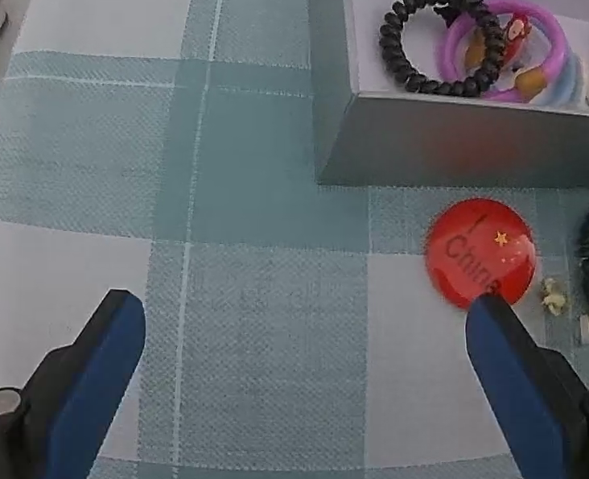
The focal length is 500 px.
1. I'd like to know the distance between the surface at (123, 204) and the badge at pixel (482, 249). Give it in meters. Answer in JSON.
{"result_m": 0.127}
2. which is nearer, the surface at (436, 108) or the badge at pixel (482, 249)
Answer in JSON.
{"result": "surface at (436, 108)"}
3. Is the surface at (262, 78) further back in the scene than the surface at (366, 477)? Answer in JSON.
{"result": true}
